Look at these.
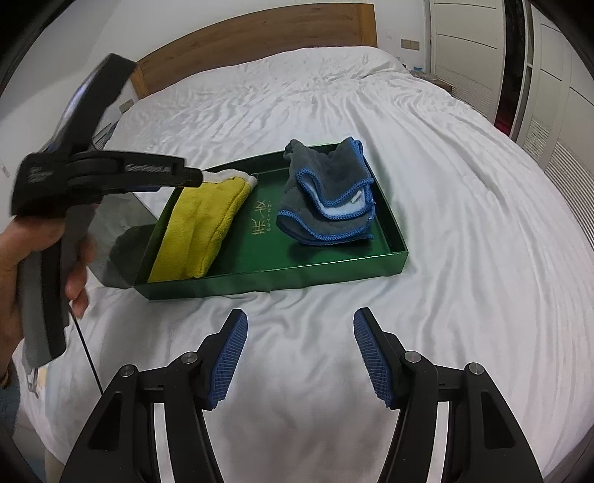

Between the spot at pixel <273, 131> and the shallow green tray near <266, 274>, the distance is 34.7 centimeters.
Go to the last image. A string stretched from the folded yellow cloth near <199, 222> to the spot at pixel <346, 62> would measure 99.7 centimeters.
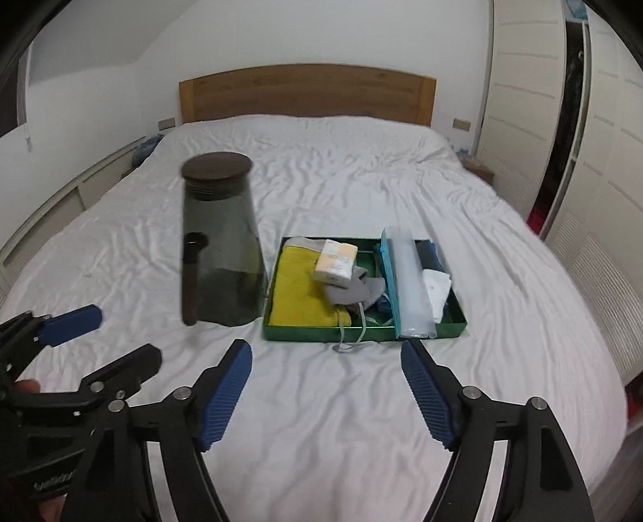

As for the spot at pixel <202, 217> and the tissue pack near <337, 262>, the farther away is the tissue pack near <337, 262>.
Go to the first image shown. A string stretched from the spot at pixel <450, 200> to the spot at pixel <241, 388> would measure 30.8 centimeters.
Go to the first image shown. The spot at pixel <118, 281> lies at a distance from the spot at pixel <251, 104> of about 59.6 centimeters.
